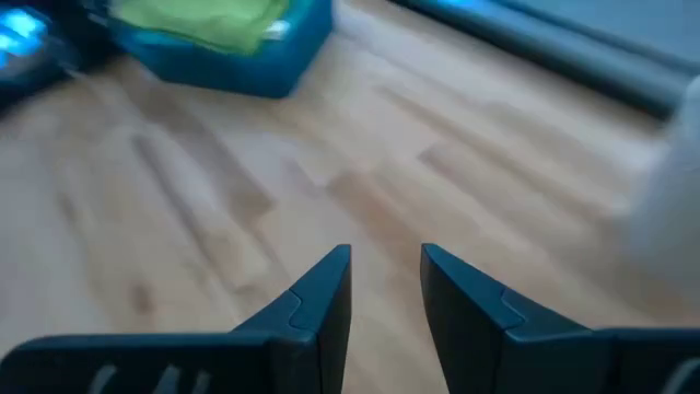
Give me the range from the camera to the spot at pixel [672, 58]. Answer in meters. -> ~0.377 m
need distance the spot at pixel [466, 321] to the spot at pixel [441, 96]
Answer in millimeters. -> ~379 mm
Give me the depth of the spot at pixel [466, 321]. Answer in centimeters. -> ~7.3 cm
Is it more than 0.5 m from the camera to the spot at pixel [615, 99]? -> nope
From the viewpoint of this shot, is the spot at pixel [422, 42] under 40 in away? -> yep
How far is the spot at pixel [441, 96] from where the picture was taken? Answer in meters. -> ~0.414 m
